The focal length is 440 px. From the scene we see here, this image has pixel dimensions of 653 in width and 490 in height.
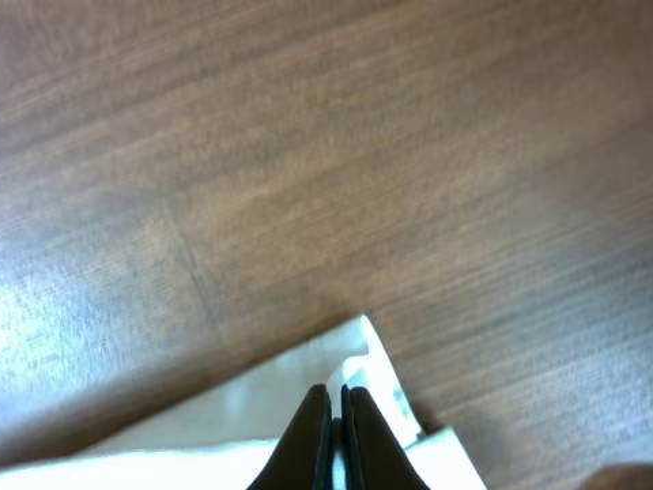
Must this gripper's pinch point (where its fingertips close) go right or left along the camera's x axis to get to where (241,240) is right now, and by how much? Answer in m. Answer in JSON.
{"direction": "left", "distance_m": 0.040}

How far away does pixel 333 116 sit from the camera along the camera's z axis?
0.188 m

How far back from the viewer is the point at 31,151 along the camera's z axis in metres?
0.192

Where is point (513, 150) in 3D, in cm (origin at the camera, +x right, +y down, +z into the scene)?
(8.1, -4.1, 18.7)

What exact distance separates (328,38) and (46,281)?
160mm

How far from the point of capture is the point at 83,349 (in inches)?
7.71

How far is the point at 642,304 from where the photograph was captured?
0.188 m

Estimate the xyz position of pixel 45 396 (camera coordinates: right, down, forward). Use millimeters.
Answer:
(-123, 66, 197)

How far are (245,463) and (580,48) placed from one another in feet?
0.756

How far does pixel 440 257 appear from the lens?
190mm

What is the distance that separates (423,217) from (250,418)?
0.115 m

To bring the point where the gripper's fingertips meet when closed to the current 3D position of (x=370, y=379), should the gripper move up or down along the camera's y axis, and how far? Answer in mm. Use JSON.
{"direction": "down", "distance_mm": 23}

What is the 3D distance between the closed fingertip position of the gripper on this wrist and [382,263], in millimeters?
101

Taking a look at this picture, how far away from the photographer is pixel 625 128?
0.185 meters

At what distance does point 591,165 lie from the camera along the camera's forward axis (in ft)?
0.610

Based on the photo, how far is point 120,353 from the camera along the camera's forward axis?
7.69 inches

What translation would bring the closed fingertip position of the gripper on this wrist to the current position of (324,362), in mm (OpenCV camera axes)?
(-5, 17, 97)

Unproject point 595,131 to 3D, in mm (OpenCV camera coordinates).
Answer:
(117, -49, 185)

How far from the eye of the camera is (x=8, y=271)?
19.5 centimetres

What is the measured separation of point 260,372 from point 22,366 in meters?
0.104

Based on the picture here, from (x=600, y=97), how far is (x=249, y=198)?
0.158 m

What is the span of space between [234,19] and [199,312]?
0.126 m
